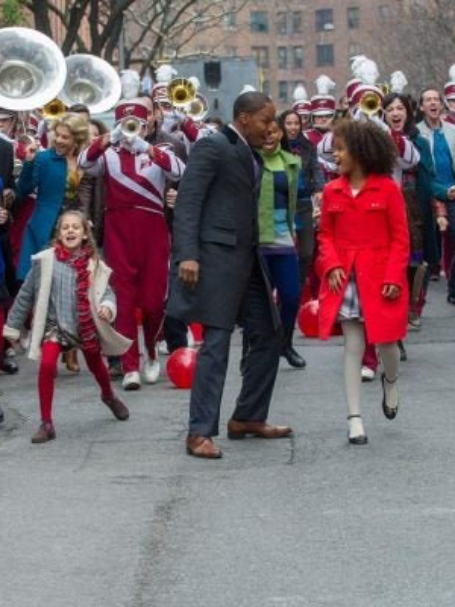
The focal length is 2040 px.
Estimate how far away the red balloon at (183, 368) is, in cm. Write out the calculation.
Edges: (182, 347), (182, 389)
Physical span ≈ 27.3 cm
Span in the image = 389 − 347 = 42 px
Distance from the camera = focal length × physical span / span in the image = 2040 × 27.3 / 42 = 1326.0 cm
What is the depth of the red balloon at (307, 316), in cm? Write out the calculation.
Edges: (308, 301), (308, 338)
Physical span ≈ 30.1 cm
Span in the image = 338 − 301 = 37 px
Distance from the camera = focal length × physical span / span in the image = 2040 × 30.1 / 37 = 1659.6 cm
